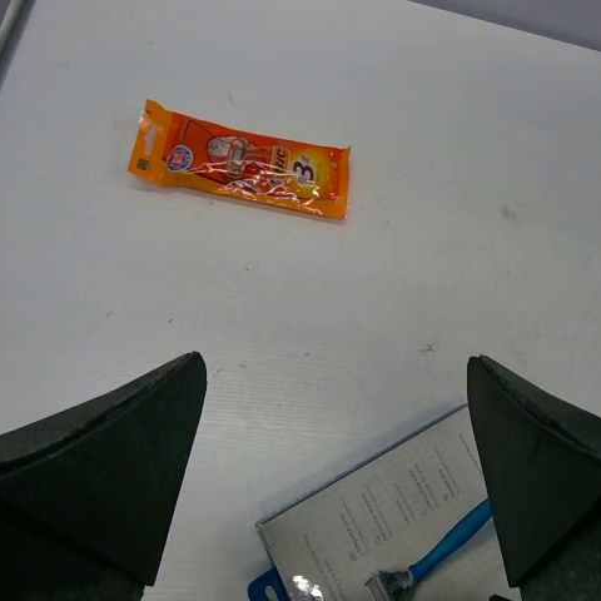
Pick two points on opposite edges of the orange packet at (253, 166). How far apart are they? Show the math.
Real size ≈ 18.3 cm
Opposite edges: (137, 138), (347, 189)
Size in the image = √((347 − 137)² + (189 − 138)²) = 216 px
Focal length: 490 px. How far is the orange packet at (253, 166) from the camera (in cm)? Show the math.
Depth = focal length × real size / size in the image = 490 × 18.3 / 216 = 41.5 cm
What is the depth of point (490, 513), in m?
0.36
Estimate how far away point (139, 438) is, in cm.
10.4
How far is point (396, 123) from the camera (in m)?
0.50
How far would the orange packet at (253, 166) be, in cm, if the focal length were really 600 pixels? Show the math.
Depth = focal length × real size / size in the image = 600 × 18.3 / 216 = 50.8 cm
